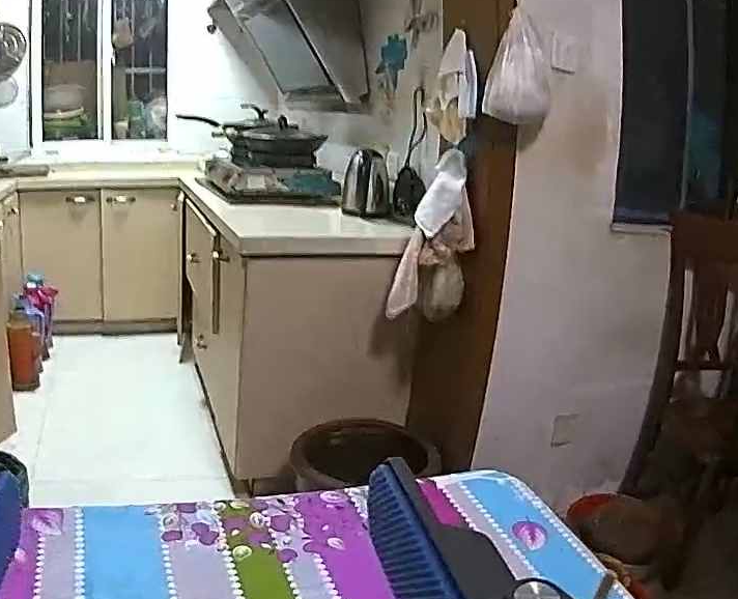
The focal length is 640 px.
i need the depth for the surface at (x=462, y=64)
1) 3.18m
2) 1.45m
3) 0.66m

2

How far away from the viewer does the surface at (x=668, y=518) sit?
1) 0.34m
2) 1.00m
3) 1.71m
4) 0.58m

3

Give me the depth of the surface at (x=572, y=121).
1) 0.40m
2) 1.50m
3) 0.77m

2

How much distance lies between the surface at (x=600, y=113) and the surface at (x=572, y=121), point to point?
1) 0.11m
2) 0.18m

1

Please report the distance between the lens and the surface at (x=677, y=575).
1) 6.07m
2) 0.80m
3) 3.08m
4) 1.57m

4

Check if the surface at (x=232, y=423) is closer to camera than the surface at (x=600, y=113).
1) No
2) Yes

1

